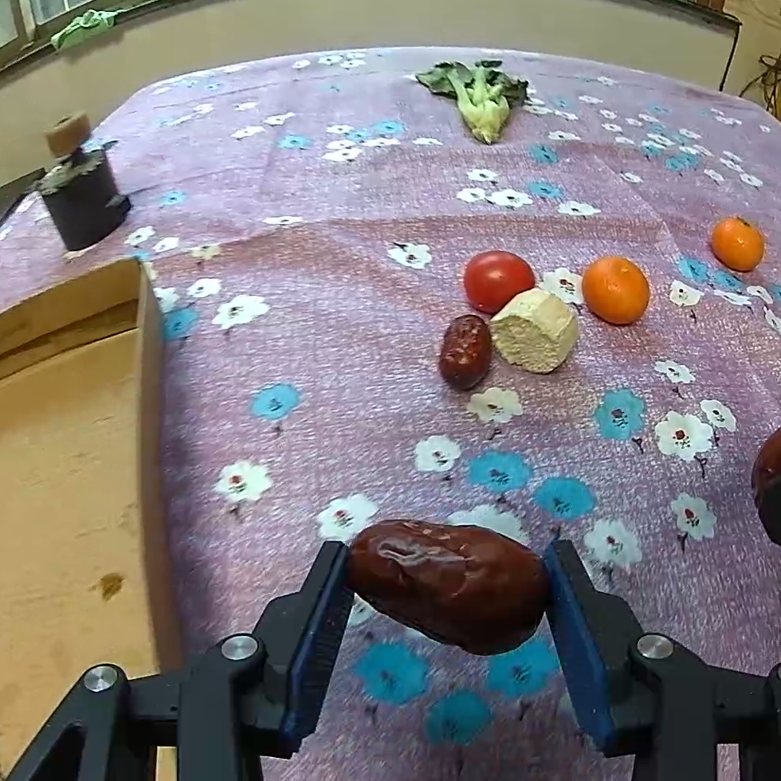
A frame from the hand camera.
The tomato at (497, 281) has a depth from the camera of 18.7 centimetres.
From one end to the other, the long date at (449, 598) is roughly 4.4 centimetres.
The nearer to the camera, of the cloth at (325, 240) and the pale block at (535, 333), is the pale block.
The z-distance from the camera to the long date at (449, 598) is 9.2 centimetres.
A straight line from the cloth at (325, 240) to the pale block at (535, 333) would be 12.0 centimetres long.
